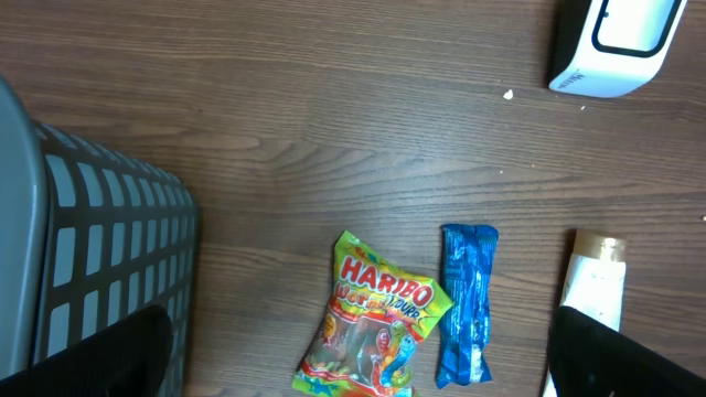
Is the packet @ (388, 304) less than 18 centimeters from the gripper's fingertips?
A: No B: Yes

A

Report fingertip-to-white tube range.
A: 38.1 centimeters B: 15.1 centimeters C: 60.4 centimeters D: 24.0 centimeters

A

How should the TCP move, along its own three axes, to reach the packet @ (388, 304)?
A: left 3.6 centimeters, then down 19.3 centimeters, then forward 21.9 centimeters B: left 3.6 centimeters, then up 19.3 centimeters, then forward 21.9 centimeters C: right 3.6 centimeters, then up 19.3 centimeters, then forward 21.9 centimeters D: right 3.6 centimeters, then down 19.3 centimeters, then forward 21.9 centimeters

D

